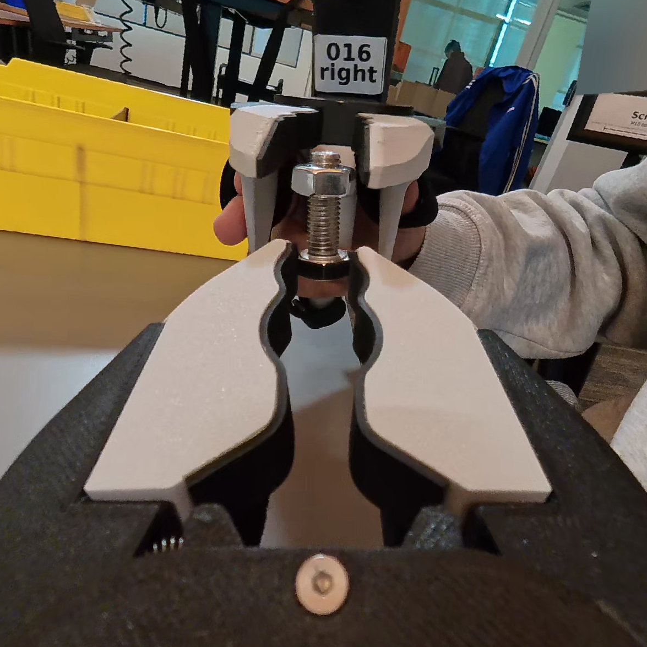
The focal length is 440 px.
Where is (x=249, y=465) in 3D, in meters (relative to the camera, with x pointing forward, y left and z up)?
(0.071, 0.011, -0.021)

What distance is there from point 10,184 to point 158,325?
0.310 meters

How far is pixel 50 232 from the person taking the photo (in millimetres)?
346

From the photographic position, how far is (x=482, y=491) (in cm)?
6.6

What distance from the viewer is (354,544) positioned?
19.6 cm

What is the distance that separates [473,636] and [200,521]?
35 millimetres

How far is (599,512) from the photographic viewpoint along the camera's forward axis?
63mm

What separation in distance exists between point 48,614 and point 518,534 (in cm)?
5.6

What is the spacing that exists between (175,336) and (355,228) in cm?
14.6

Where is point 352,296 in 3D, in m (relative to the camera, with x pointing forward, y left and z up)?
(0.123, -0.008, 0.008)

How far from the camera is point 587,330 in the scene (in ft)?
1.153

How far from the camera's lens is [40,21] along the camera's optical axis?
2712 mm

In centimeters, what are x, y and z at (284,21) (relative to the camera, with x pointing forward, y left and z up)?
(137.6, 12.7, 100.3)

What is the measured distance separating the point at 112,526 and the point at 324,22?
0.242m

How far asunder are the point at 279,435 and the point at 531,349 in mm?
335

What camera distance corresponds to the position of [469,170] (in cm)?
211.4

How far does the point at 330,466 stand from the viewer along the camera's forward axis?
22.8 centimetres

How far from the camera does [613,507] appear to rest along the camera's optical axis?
2.50 inches
